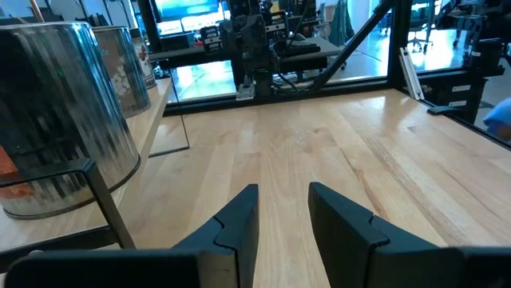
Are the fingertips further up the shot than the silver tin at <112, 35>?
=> no
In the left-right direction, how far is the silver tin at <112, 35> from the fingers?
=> left by 15.6 centimetres
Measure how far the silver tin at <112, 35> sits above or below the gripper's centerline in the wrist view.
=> up by 7.2 centimetres
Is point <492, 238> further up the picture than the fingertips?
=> no
